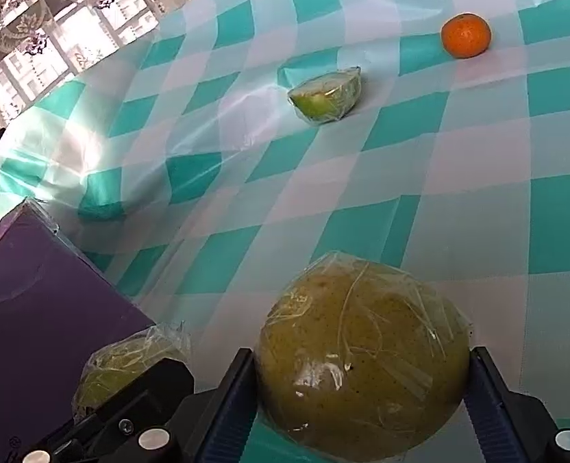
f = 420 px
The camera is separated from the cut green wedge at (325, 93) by 31.2 centimeters.
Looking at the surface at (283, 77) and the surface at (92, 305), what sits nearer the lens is the surface at (92, 305).
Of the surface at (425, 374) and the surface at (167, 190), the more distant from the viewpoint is the surface at (167, 190).
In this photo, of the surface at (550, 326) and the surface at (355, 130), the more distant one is the surface at (355, 130).
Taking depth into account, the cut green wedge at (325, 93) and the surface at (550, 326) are 24.5 centimeters apart.
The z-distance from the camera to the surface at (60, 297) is 21.1 centimeters.
